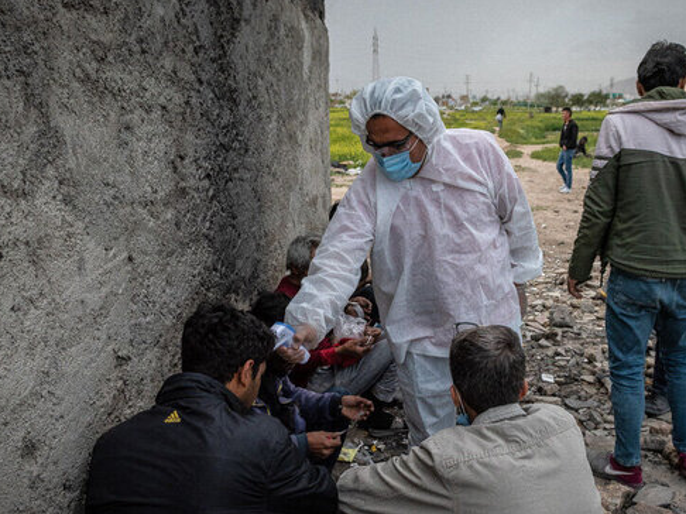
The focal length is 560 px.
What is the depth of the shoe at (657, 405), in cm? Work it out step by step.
Edges: (645, 405), (669, 405)
Real size parallel to the image plane ≈ 14.5 cm
Apparent size = 669 − 645 = 24 px
Distance from the camera = focal length × real size ÷ apparent size = 560 × 14.5 ÷ 24 = 338.3 cm
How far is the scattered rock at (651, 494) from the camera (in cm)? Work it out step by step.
Edges: (636, 493), (674, 499)
Real size parallel to the image plane ≈ 17.8 cm
Apparent size = √((674 − 636)² + (499 − 493)²) = 38 px
Distance from the camera = focal length × real size ÷ apparent size = 560 × 17.8 ÷ 38 = 262.3 cm
